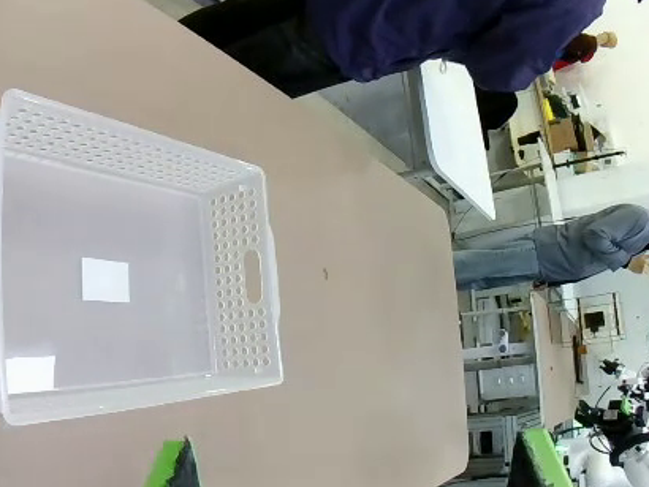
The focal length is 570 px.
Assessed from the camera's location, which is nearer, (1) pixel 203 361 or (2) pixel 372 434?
(1) pixel 203 361

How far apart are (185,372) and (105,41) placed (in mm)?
324

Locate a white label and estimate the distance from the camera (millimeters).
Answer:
(106,282), 461 millimeters

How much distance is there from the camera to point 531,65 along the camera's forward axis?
941 millimetres

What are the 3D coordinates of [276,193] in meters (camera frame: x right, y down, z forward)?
(-0.060, -0.062, 0.703)

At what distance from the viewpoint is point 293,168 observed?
746 millimetres

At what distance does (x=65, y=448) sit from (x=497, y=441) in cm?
275.6

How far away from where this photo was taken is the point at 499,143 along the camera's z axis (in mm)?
4348

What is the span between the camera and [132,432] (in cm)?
45.1

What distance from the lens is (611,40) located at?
12.280ft

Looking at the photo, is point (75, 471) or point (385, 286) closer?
point (75, 471)

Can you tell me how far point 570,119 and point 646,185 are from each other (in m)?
0.756

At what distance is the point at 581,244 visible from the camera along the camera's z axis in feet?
7.445

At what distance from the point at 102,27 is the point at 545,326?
256.5cm

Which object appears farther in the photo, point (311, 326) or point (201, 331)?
point (311, 326)

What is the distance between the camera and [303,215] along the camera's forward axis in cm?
74.6

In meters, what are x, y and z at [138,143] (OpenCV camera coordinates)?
(-0.151, -0.083, 0.446)

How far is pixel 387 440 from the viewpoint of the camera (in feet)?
2.745
